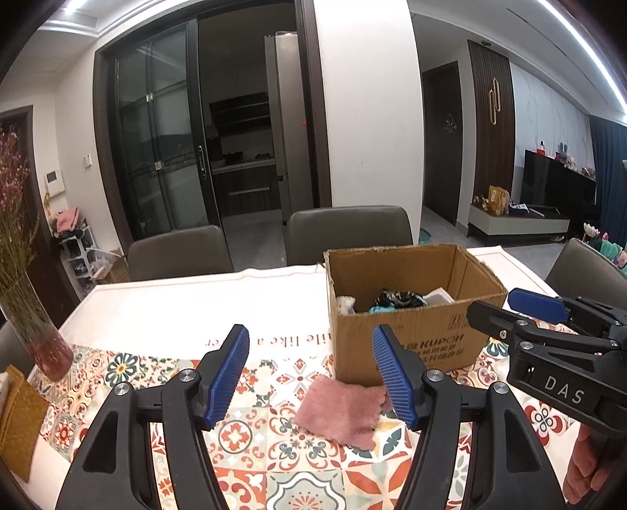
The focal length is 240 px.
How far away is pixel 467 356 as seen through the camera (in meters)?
0.284

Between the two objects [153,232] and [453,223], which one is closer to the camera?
[153,232]

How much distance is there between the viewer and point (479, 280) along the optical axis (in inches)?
11.79

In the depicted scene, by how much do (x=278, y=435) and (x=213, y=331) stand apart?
25.3 centimetres

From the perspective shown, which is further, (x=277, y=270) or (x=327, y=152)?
(x=327, y=152)

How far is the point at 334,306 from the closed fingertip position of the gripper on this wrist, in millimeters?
122

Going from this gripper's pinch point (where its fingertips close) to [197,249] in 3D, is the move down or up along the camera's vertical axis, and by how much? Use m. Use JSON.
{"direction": "up", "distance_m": 0.085}

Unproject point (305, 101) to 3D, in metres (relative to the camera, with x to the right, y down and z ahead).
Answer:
(-0.034, -0.953, 1.154)

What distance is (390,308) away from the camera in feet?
1.106

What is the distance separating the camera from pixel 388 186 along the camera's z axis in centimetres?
133.7

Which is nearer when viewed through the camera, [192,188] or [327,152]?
[327,152]

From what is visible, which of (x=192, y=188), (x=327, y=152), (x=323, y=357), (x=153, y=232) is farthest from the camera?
(x=153, y=232)

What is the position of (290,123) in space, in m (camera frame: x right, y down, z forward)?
(-0.124, -0.890, 1.304)

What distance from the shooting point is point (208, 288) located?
574 mm

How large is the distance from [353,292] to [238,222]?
3033 mm

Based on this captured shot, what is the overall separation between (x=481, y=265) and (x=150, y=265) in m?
0.837

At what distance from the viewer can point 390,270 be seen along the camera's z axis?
0.373m

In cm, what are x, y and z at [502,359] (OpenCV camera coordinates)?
(33.3, 16.0, 29.6)

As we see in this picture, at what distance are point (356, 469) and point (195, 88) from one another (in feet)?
5.625

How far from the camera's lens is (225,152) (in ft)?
10.288

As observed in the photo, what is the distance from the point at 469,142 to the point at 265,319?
2.780m

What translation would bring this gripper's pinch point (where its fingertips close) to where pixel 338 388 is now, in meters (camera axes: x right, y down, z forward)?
(0.035, 0.120, 0.147)

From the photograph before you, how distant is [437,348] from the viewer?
26.8cm

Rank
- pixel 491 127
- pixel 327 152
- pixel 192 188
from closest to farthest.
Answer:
pixel 327 152
pixel 192 188
pixel 491 127

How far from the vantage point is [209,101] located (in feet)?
8.419

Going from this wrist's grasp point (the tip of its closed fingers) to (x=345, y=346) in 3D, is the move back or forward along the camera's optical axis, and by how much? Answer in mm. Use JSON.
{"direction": "forward", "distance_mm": 127}

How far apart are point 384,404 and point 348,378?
68 millimetres
